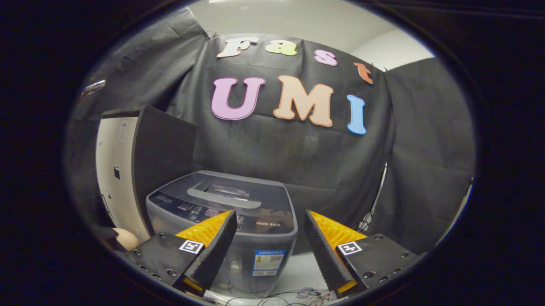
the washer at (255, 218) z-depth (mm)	283
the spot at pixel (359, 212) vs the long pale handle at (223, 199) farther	spot at pixel (359, 212)
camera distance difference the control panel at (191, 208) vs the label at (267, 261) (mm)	42
